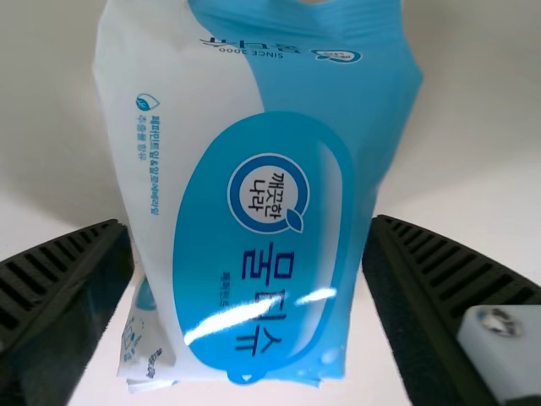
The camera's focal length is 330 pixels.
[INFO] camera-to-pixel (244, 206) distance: 8.7 cm
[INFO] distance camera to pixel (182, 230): 8.8 cm
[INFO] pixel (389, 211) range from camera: 15.0 cm
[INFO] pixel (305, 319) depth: 9.9 cm
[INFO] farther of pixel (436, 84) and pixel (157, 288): pixel (436, 84)
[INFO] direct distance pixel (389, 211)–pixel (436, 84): 5.6 cm
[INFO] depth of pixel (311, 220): 9.2 cm
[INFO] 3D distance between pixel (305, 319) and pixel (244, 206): 4.0 cm
